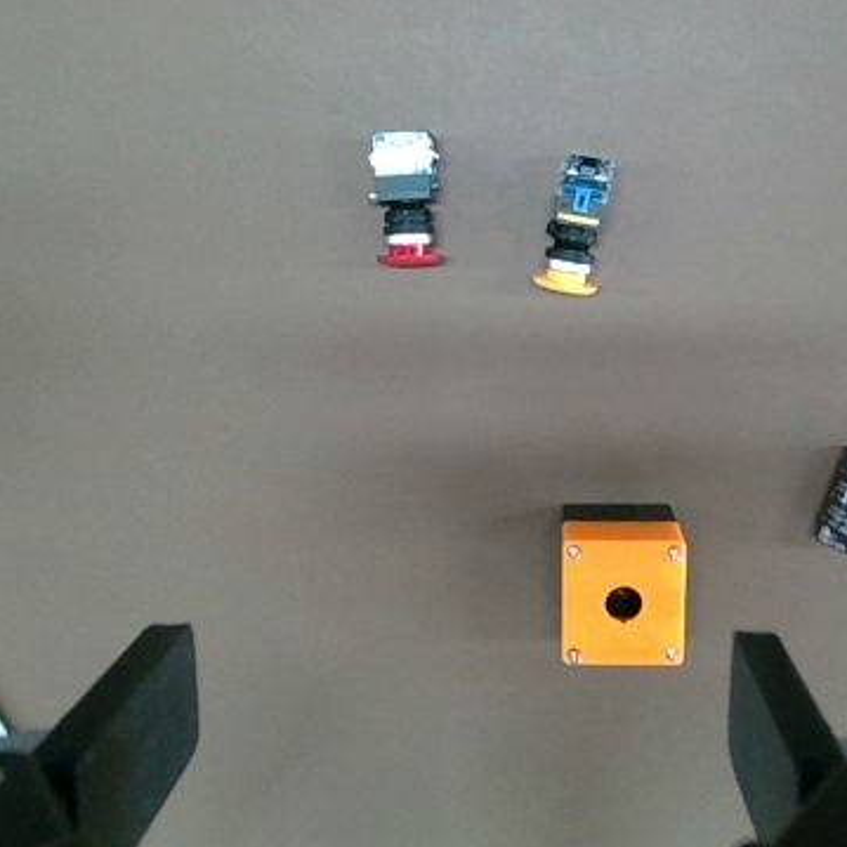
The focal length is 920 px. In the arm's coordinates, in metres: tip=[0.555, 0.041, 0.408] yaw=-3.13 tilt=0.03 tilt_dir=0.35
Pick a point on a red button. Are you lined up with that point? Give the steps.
Red button: at (404, 199)
Spot straight below the gripper: (529, 333)
Error right in the picture ≈ -0.071 m
Error up in the picture ≈ 0.085 m
Picture right, in the arm's axes = (cos(yaw), sin(yaw)) = (cos(-3.13), sin(-3.13)) = (-1.000, -0.012)
Picture up, in the arm's axes = (-sin(yaw), cos(yaw)) = (0.012, -1.000)
Move = error right × picture right + error up × picture up = -0.071 × (-1.000, -0.012) + 0.085 × (0.012, -1.000) = (0.072, -0.084) m
Target = tip + move = (0.555, 0.041) + (0.072, -0.084) = (0.627, -0.043) m
Length of the move = √(0.072² + (-0.084)²) = 0.111 m
Lined up (within 0.02 m)? 0.111 ≥ 0.02, so no
